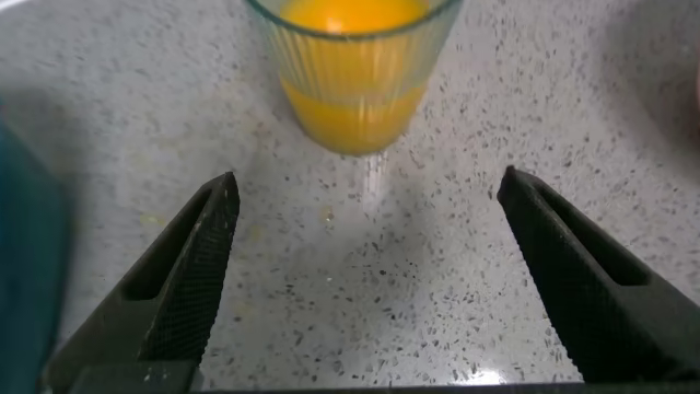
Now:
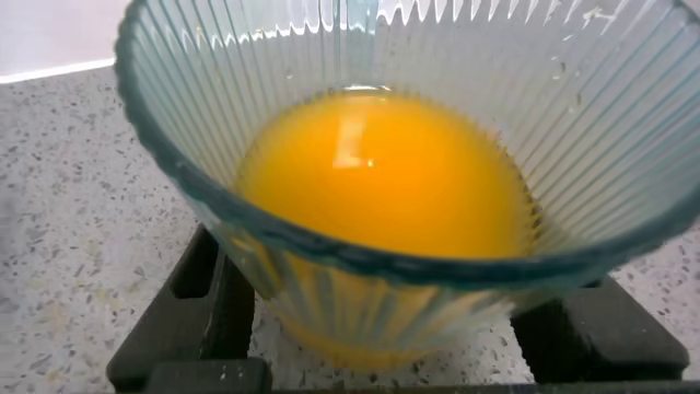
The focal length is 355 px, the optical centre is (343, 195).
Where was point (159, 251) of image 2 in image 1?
[195, 109]
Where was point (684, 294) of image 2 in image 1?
[566, 83]
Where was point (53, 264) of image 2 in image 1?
[127, 129]
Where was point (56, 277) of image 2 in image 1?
[132, 137]
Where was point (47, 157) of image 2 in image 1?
[88, 56]
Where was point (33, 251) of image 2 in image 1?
[110, 123]
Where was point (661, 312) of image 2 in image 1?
[547, 97]
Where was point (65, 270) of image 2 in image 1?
[136, 132]
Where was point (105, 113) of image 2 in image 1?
[116, 13]
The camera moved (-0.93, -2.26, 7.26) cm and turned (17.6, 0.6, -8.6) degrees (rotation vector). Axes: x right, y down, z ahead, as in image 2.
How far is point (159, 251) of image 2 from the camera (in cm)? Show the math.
Same point in image 1: (195, 109)
Lens distortion: small
Corrected for the turn = (195, 109) rotated by (-17.6, -0.6, 8.6) degrees = (202, 199)
Disparity in y = 199 - 251 = -52 px
Pixels from centre = 199 - 195 = 4 px
Depth = (focal length * move down - pixels from centre * move ahead) / disparity = (355 * (-2.26) - 4 * 7.26) / (-52) = (-802.3 - 29.04) / (-52) = -831.34 / (-52) = 16.0 cm
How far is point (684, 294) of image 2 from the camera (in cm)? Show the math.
Same point in image 1: (566, 83)
Lens distortion: small
Corrected for the turn = (566, 83) rotated by (-17.6, -0.6, 8.6) degrees = (559, 228)
Disparity in x = 559 - 684 = -125 px
Pixels from centre = 559 - 343 = 216 px
Depth = (focal length * move right - pixels from centre * move ahead) / disparity = (355 * (-0.93) - 216 * 7.26) / (-125) = (-330.15 - 1568.16) / (-125) = -1898.31 / (-125) = 15.2 cm
